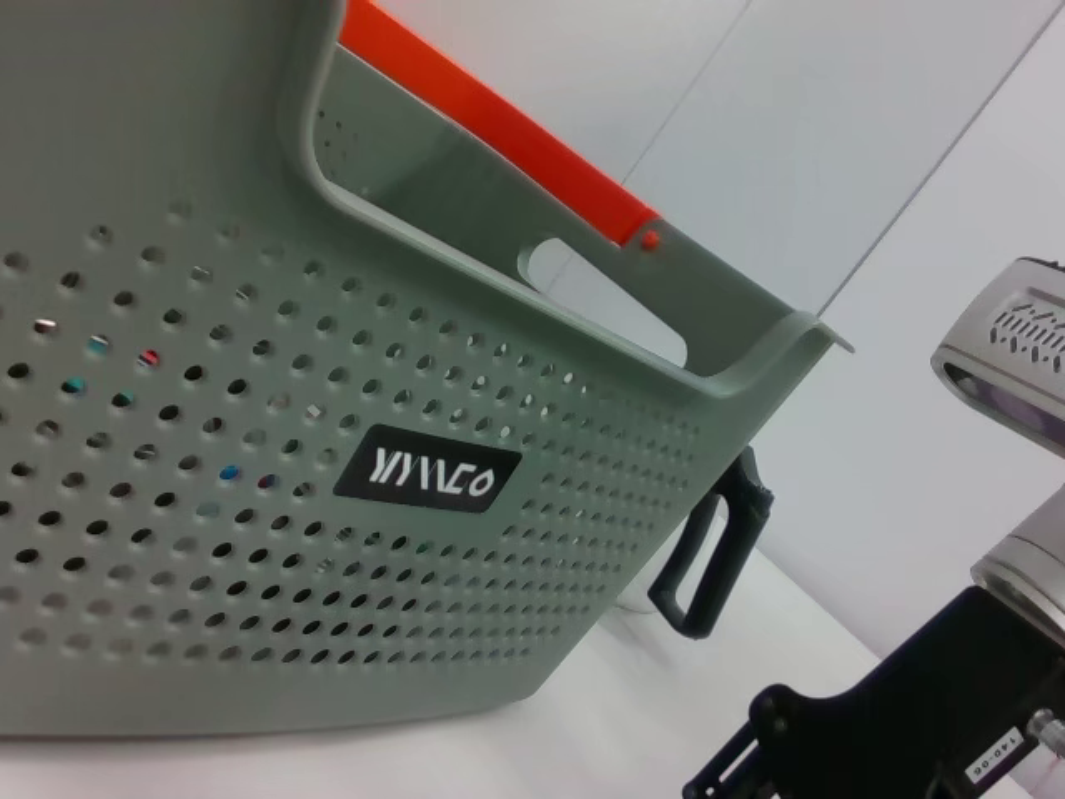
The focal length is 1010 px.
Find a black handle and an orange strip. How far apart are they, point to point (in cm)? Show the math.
Black handle: pixel (749, 500), depth ≈ 53.5 cm
Orange strip: pixel (371, 34), depth ≈ 45.9 cm
Offset in the image plane ≈ 28.7 cm
Depth offset = 53.5 - 45.9 = 7.6 cm
Total distance = √(offset in the image plane² + depth offset²) = √(28.7² + 7.6²) = 29.7 cm
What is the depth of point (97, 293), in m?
0.182
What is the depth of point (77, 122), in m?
0.163
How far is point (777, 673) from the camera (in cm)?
66.6
